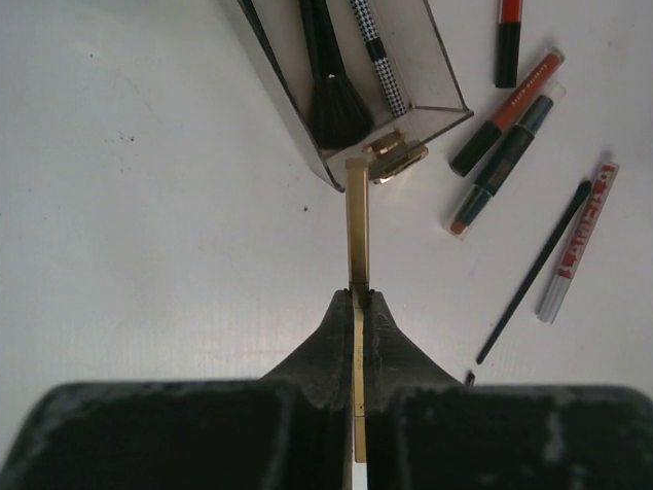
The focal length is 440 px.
**Is the surface at (401, 323) or is the surface at (383, 378) the farther one from the camera?**
the surface at (401, 323)

**Which is closest to the camera between the surface at (466, 305) and the surface at (14, 302)?**
the surface at (14, 302)

**is the surface at (2, 436) further away than 70 cm from cam
(yes/no)**
no

